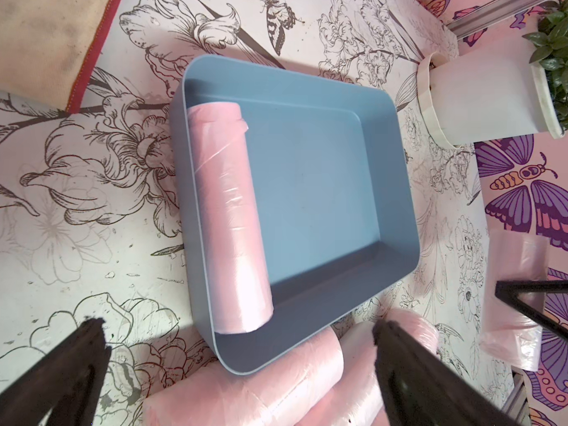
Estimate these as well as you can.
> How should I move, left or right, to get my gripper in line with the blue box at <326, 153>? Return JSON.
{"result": "right"}
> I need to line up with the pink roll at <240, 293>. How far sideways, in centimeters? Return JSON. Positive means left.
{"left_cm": 0.2}
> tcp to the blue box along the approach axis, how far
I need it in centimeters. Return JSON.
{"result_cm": 21.2}
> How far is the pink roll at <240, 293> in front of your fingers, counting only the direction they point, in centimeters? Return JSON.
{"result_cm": 5.4}
